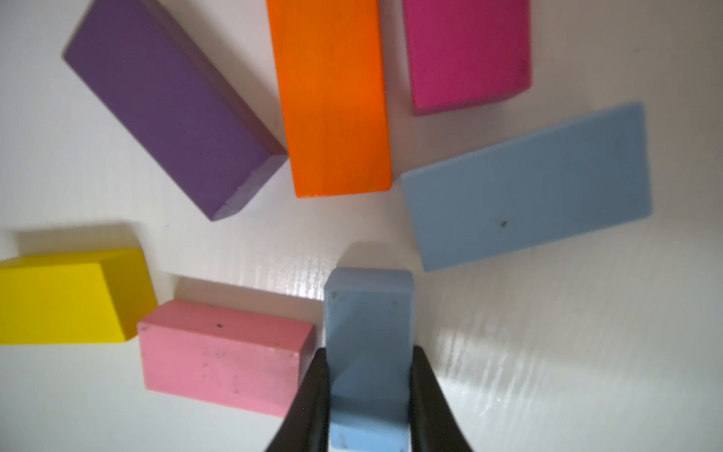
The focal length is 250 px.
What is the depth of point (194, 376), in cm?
8.9
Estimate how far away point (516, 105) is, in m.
0.077
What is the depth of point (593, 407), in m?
0.096
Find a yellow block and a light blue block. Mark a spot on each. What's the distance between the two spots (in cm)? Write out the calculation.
Yellow block: at (79, 297), depth: about 8.8 cm
Light blue block: at (367, 297), depth: about 7.8 cm
Difference across the image: about 10.0 cm
Depth difference = 8.8 - 7.8 = 1.0 cm
Straight-line distance = sqrt(difference across the image^2 + depth difference^2) = sqrt(10.0^2 + 1.0^2) = 10.0 cm
